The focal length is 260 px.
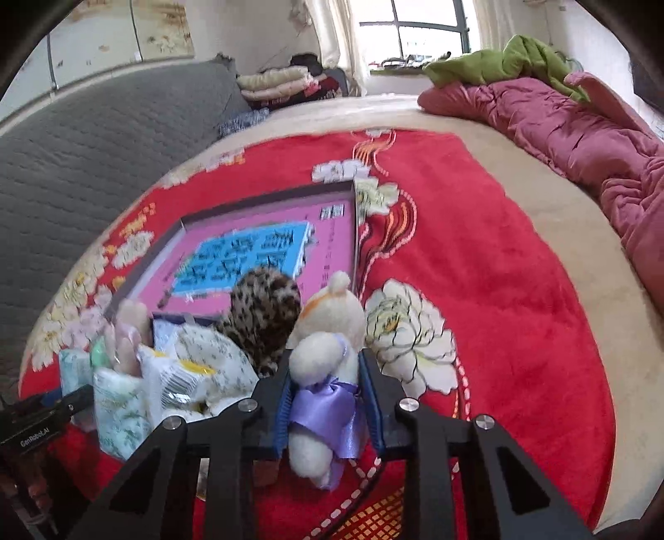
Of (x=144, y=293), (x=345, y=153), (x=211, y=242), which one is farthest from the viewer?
(x=345, y=153)

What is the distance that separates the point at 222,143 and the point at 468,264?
44.17 inches

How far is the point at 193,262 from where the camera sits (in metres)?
0.314

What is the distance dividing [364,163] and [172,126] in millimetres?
1012

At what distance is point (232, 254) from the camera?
30.2cm

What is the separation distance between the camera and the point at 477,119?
0.650 meters

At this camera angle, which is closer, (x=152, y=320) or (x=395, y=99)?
(x=152, y=320)

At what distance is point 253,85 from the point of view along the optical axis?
1.348 m

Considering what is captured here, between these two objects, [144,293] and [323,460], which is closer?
[323,460]

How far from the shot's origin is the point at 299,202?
354 mm

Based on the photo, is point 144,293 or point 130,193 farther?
point 130,193

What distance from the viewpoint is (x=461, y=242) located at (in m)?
0.244

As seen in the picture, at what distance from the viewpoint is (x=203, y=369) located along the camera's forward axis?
0.135 metres

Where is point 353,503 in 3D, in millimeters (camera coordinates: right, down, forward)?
(14, 123, 109)

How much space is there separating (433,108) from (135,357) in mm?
1119

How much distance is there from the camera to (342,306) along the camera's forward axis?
120 millimetres

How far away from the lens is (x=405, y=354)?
15.1cm

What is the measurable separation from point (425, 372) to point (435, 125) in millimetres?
796

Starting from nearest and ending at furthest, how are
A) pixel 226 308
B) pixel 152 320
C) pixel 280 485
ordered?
1. pixel 280 485
2. pixel 152 320
3. pixel 226 308

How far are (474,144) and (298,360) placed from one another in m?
0.663

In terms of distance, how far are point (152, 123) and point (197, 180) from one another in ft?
1.978

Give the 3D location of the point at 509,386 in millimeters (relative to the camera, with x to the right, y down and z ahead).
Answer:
(125, 66, 135)

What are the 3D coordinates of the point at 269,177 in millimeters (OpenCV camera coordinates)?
(-118, -223, 456)
